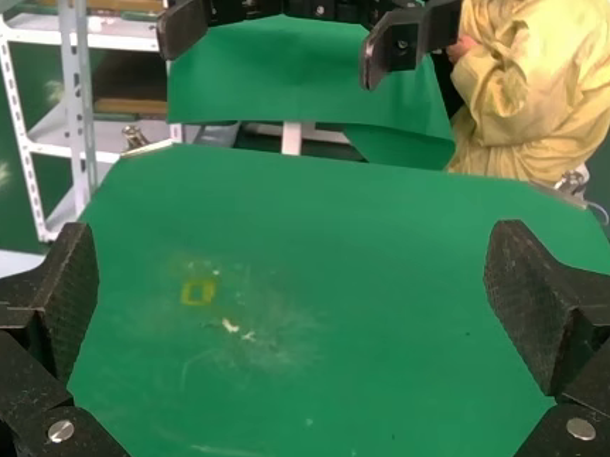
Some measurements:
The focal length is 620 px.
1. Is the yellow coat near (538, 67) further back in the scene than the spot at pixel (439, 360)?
Yes.
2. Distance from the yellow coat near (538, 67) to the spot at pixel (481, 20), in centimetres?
About 27.7 centimetres, straight-line.
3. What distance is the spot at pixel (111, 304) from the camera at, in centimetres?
About 57.4 centimetres from the camera.
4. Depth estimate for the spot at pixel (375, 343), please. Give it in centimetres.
The spot at pixel (375, 343) sits about 57.6 centimetres away.
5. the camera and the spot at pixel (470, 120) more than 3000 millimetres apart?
No.
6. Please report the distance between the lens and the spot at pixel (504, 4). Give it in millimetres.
Looks like 1619 millimetres.
